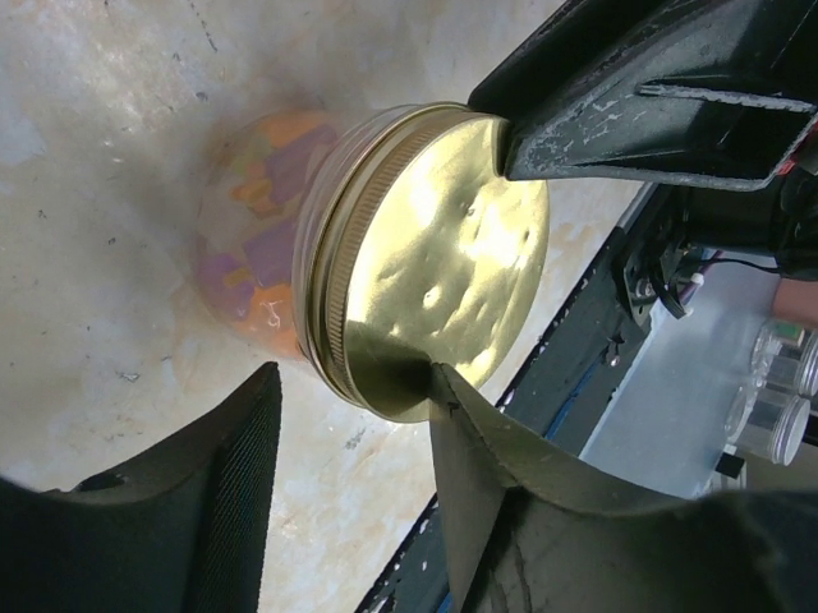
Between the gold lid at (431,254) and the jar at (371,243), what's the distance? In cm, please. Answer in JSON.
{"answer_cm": 1.9}

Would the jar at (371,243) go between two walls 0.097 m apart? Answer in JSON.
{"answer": true}

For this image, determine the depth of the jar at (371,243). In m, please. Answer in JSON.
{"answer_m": 0.122}

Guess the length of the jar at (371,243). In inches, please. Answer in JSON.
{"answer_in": 4.0}

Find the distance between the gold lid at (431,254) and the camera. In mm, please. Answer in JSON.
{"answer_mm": 134}

